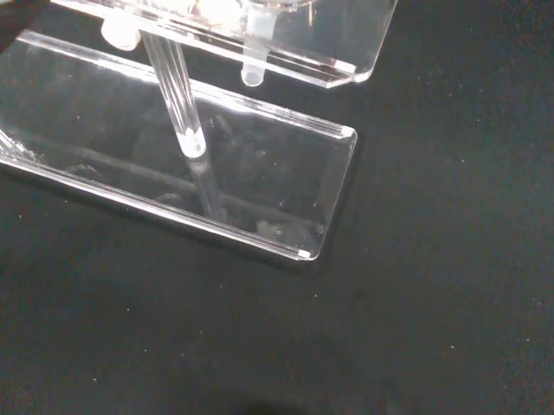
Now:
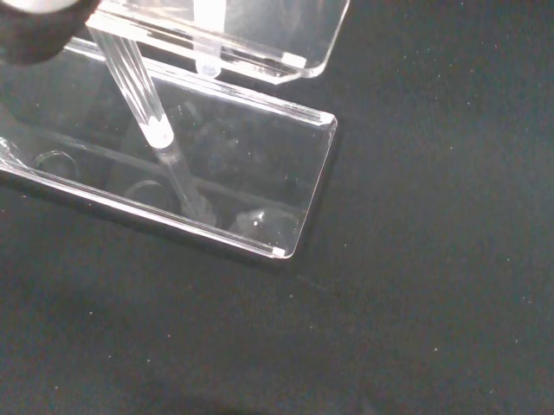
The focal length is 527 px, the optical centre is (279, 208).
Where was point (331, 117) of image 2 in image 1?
[352, 130]
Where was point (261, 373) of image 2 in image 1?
[289, 367]
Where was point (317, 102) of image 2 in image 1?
[338, 117]
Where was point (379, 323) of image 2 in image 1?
[399, 322]
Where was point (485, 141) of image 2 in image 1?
[494, 155]
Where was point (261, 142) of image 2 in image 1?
[286, 153]
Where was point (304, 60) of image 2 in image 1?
[353, 66]
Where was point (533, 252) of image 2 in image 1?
[542, 258]
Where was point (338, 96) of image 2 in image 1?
[357, 112]
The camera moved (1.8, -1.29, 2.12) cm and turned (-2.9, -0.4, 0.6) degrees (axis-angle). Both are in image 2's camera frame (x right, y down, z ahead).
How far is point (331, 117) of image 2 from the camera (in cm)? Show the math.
In image 1: (352, 130)
Lens distortion: small
With the camera's turn undone = (352, 130) rotated by (2.9, 0.4, -0.6) degrees = (355, 102)
Shift in x = 355 - 331 = 24 px
Pixels from centre = 355 - 279 = 76 px
Depth = (focal length * move right - pixels from centre * move ahead) / shift = (527 * 1.8 - 76 * 2.12) / 24 = (948.6 - 161.12) / 24 = 787.48 / 24 = 32.8 cm
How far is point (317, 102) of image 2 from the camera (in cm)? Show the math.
In image 1: (338, 117)
Lens distortion: small
With the camera's turn undone = (338, 117) rotated by (2.9, 0.4, -0.6) degrees = (341, 89)
Shift in x = 341 - 317 = 24 px
Pixels from centre = 341 - 279 = 62 px
Depth = (focal length * move right - pixels from centre * move ahead) / shift = (527 * 1.8 - 62 * 2.12) / 24 = (948.6 - 131.44) / 24 = 817.16 / 24 = 34.0 cm
